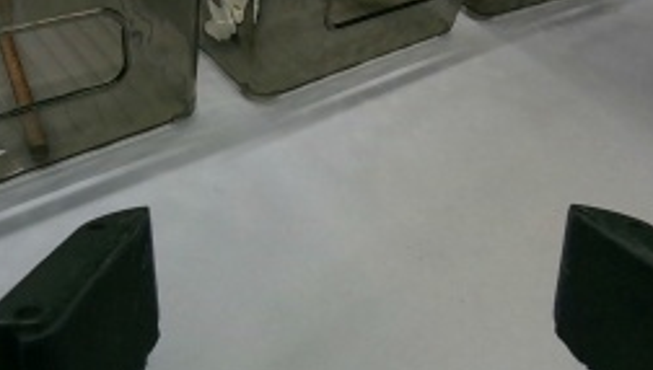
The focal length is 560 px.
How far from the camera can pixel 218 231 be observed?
21.0 cm

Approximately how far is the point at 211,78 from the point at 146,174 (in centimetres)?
6.9

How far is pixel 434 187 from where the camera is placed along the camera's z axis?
9.84 inches

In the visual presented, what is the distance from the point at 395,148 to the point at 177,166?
0.324 feet

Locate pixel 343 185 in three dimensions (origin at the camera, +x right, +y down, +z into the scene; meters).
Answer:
(0.007, 0.000, 0.240)

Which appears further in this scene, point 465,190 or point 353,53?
point 353,53

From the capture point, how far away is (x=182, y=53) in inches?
8.63

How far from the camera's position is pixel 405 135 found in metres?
0.27

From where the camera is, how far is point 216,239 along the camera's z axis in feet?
0.68

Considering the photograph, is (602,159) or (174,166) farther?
(602,159)

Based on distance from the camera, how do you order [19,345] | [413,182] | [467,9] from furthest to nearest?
[467,9] > [413,182] > [19,345]

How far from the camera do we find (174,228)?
20.7 centimetres

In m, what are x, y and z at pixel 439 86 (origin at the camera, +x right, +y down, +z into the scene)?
(0.060, -0.052, 0.303)

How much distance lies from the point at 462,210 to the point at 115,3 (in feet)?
0.52

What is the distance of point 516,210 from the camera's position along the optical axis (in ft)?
0.82

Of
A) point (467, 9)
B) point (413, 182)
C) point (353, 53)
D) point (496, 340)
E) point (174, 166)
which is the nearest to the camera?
point (496, 340)

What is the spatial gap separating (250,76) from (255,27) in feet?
0.09

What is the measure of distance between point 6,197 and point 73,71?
0.08 meters

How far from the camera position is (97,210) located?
206 mm

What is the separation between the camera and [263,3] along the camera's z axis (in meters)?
0.23

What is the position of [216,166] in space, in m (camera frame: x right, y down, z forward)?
(-0.046, -0.007, 0.232)

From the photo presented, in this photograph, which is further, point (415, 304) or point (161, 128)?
point (161, 128)

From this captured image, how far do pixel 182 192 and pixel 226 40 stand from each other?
8.1 centimetres
